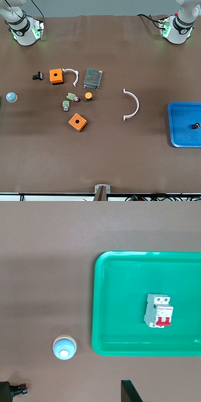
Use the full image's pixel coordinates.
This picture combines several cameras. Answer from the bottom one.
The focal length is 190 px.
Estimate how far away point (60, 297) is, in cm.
47.2
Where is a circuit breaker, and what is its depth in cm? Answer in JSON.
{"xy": [158, 310], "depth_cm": 41.9}
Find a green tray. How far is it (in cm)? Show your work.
Location: (115, 339)
Opposite edges: (162, 355), (162, 251)
Span in the image = 355 - 251 = 104 px
True span ≈ 26.4 cm
Depth = focal length · true span / span in the image = 190 · 26.4 / 104 = 48.2 cm
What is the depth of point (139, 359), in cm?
53.6
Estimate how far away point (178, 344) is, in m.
0.51
